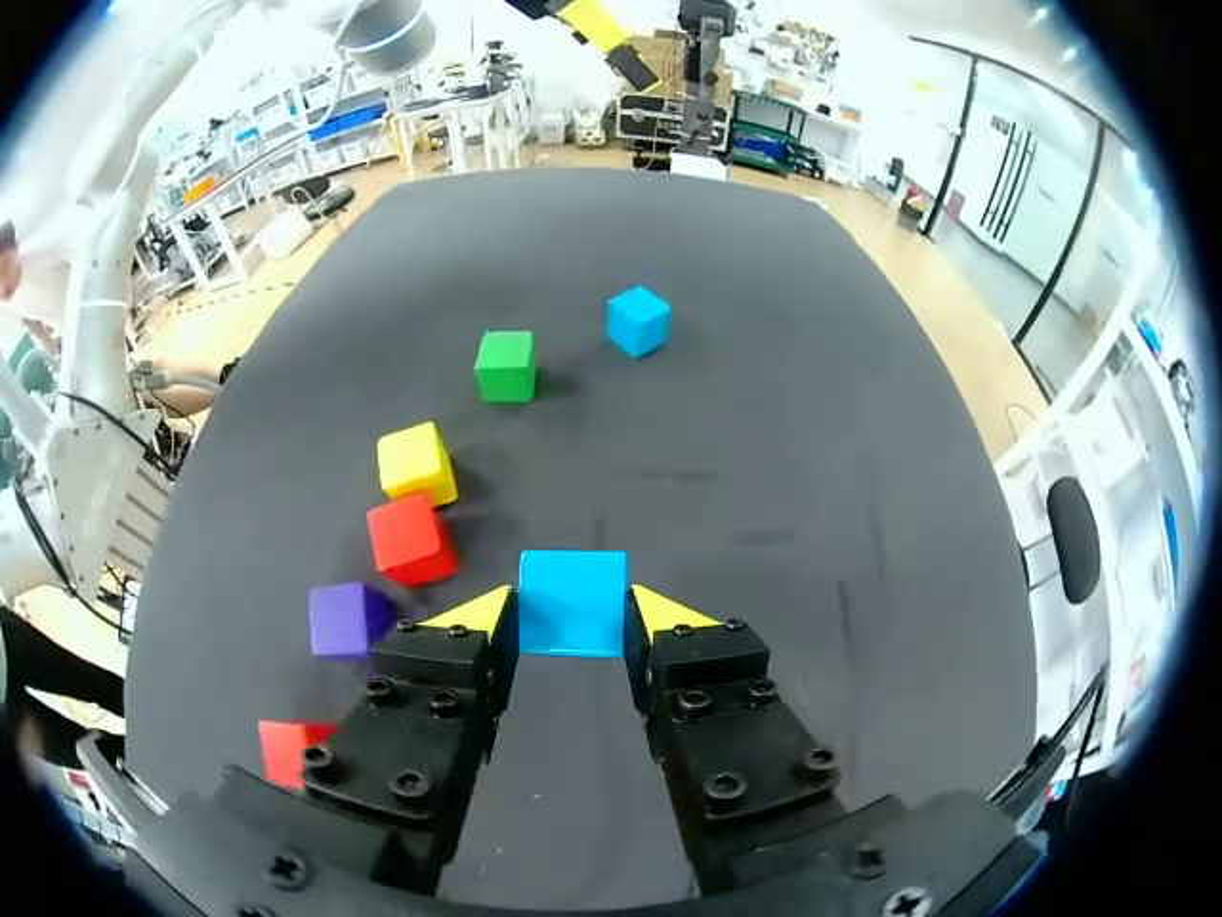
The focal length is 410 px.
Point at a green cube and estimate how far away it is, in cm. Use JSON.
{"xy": [506, 352], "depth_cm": 21.9}
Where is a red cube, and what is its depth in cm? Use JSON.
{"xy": [413, 553], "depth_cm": 15.3}
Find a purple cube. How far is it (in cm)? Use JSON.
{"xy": [350, 612], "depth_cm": 13.5}
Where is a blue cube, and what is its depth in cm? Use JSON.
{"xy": [569, 591], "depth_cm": 10.3}
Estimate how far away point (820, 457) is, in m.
0.216
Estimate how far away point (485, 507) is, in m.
0.198
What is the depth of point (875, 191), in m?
2.866
